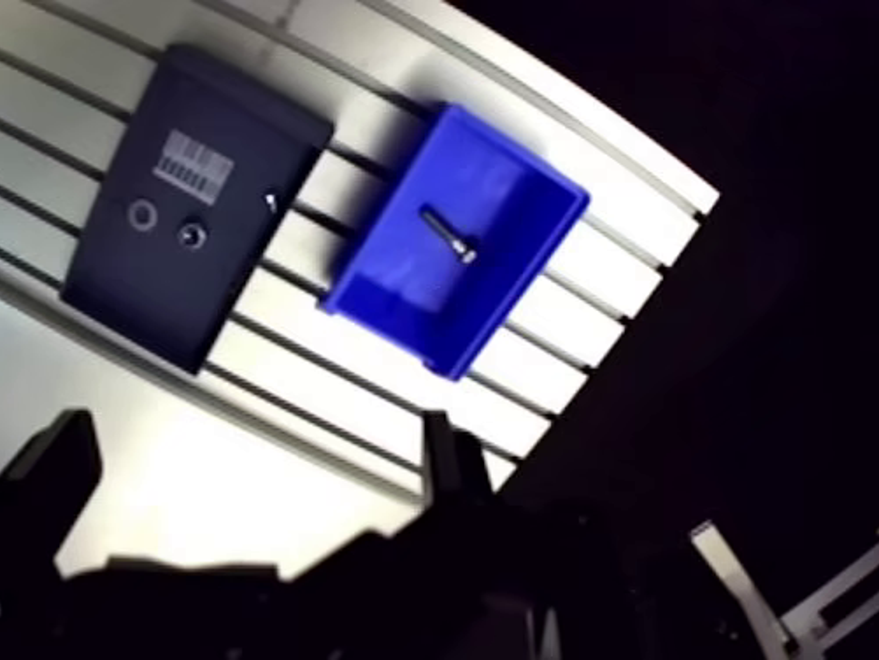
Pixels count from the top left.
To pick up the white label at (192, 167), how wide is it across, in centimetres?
Around 3.5 centimetres across.
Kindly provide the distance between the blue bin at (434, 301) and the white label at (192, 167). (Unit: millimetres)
Just about 199 millimetres.
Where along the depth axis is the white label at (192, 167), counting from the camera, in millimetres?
About 445 millimetres from the camera.
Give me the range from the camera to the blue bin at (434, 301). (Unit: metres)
It's about 0.491 metres away.
